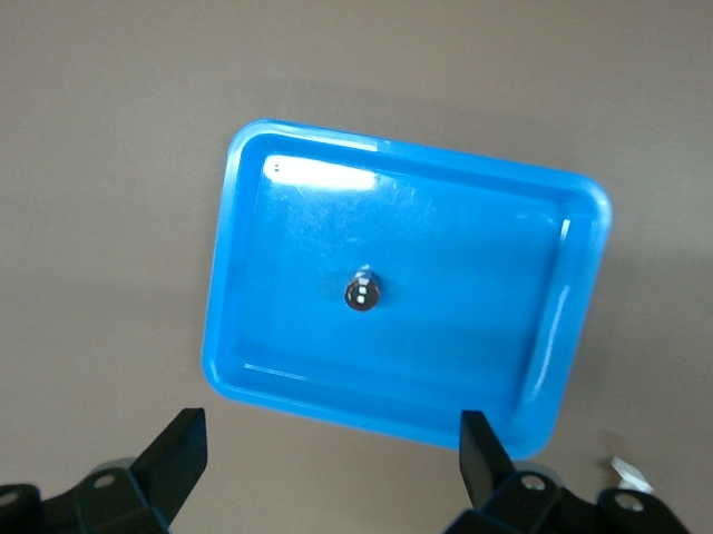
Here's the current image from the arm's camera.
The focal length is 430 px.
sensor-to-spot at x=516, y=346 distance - 0.413 m
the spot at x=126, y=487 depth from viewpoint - 0.102 m
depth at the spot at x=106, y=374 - 0.454 m
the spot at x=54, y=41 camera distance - 0.404 m
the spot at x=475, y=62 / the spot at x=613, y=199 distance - 0.173 m
